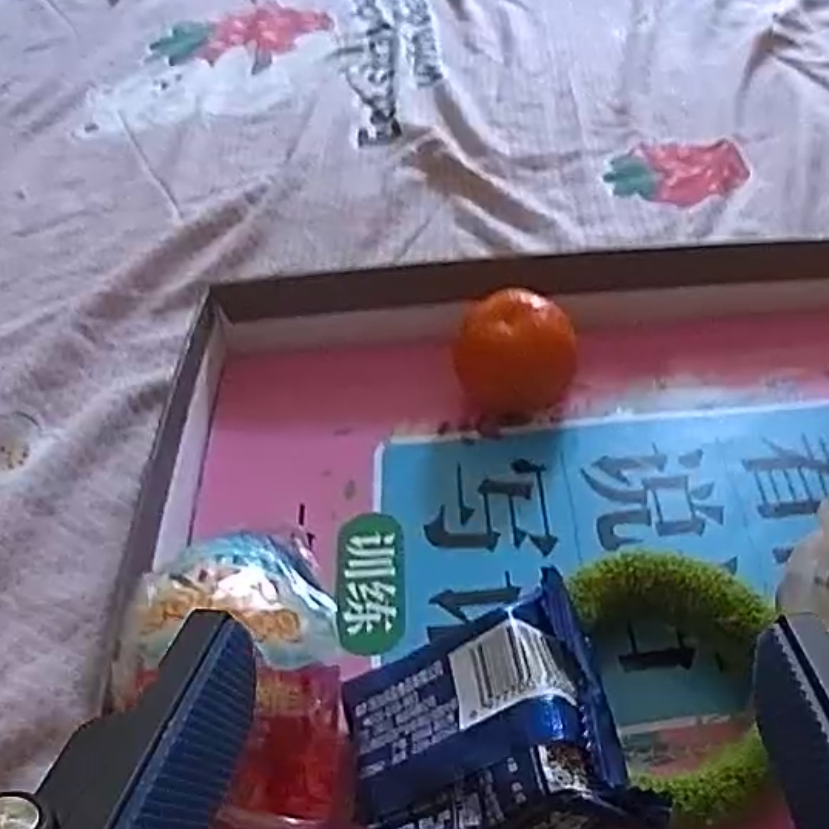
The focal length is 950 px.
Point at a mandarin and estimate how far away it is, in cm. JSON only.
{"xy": [515, 347], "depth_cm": 30.3}
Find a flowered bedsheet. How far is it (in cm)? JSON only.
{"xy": [376, 128], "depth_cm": 46.3}
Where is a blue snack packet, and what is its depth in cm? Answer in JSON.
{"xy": [484, 737], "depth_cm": 18.6}
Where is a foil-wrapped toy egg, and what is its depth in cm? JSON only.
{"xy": [301, 728], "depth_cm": 19.6}
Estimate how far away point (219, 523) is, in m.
0.282
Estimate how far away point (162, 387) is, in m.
0.325
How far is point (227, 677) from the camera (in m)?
0.107
